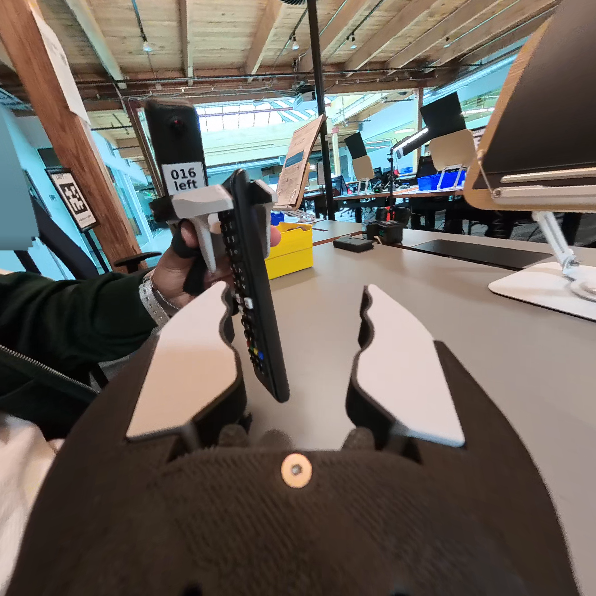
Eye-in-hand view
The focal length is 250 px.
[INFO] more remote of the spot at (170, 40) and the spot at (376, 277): The spot at (170, 40).
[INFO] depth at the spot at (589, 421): 182 millimetres.
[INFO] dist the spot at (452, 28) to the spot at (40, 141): 7669 millimetres.
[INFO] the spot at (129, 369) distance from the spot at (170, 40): 6031 millimetres.
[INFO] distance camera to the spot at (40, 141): 4322 millimetres.
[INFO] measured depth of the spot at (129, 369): 76 millimetres.
